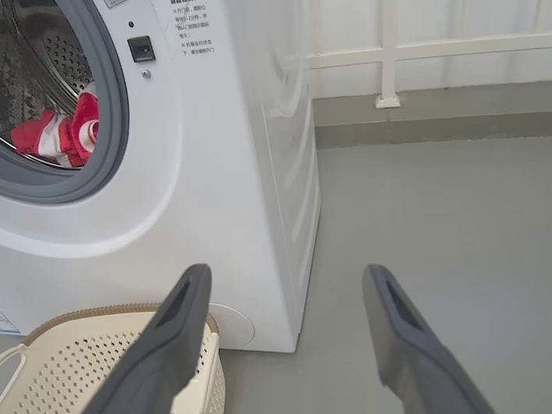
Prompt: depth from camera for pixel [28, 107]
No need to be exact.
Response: Roughly 63cm from the viewpoint.

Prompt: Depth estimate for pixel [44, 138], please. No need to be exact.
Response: 51cm.

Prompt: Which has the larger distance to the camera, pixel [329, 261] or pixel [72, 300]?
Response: Pixel [329, 261] is deeper.

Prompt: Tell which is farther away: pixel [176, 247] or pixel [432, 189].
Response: I think pixel [432, 189].

